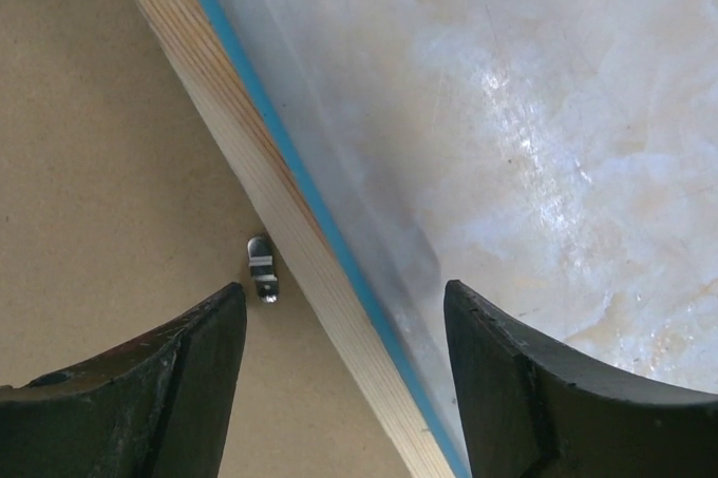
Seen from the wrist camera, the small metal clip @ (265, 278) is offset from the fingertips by 3 centimeters to the left.
